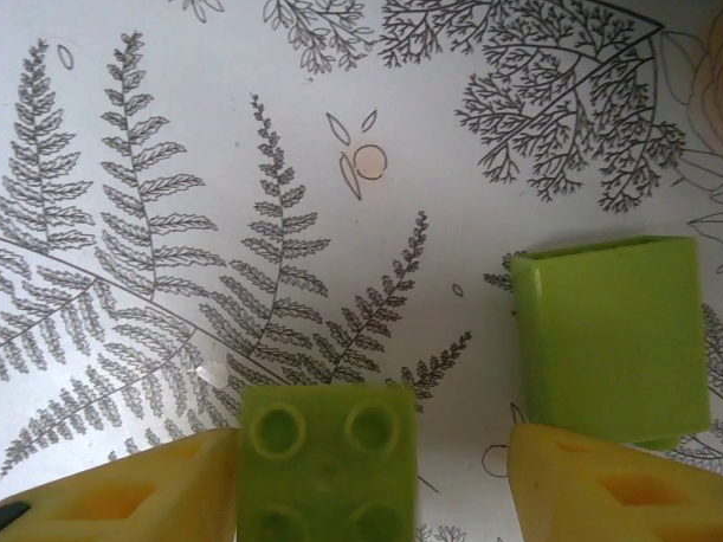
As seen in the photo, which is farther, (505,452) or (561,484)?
(505,452)

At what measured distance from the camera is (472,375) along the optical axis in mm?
103

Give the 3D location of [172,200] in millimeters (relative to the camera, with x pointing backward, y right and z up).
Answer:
(-100, -41, 15)

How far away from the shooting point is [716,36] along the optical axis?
3.74 inches

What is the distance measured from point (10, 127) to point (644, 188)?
0.137 m

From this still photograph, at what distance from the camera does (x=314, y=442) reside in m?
0.081

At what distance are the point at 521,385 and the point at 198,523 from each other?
7.0 cm

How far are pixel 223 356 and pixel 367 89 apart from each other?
0.066 metres

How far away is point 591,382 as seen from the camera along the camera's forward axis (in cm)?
8.7

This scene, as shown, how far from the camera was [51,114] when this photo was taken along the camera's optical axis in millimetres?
99

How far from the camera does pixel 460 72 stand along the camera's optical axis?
3.81 inches

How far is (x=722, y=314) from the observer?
10.0 centimetres

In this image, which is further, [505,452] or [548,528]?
[505,452]

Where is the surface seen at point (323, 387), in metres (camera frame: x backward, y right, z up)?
(-0.084, -0.007, -0.021)

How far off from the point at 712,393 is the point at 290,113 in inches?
4.45

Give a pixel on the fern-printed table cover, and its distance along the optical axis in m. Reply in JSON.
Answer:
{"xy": [167, 166], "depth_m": 0.099}

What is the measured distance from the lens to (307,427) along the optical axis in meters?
0.082
